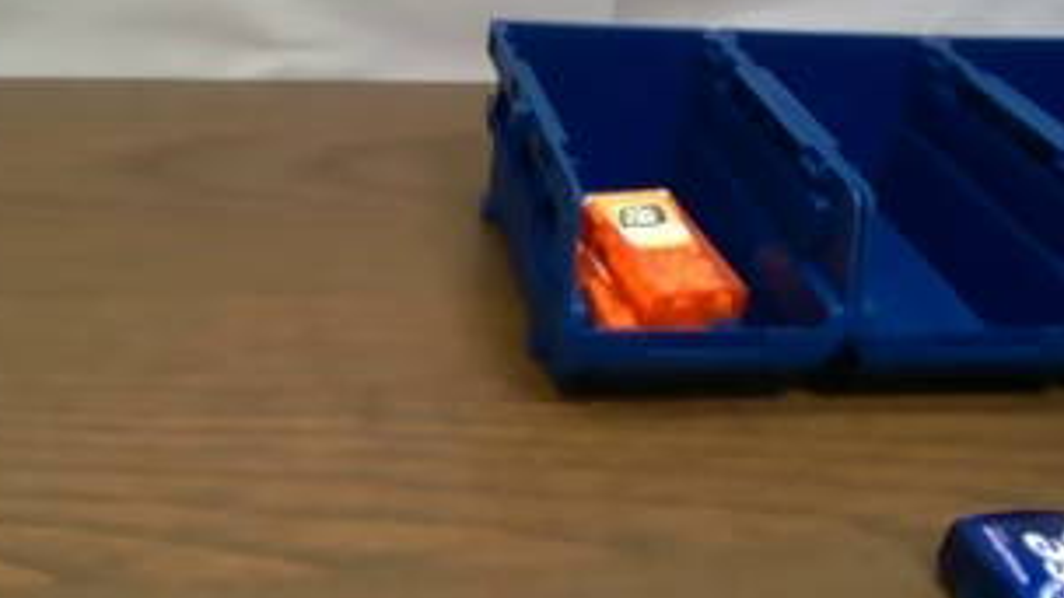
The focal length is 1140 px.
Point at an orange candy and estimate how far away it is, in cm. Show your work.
Location: (670, 278)
Endpoints: (601, 194), (704, 322)
Span in pixels = √((704 - 601)² + (322 - 194)²) = 164 px
Physical span ≈ 6.1 cm
Depth = focal length · physical span / span in pixels = 1140 · 6.1 / 164 = 42.4 cm
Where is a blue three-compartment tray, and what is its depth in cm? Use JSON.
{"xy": [1013, 208], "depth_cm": 43.8}
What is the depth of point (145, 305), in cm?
43.5
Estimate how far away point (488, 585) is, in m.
0.33
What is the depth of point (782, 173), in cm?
41.1
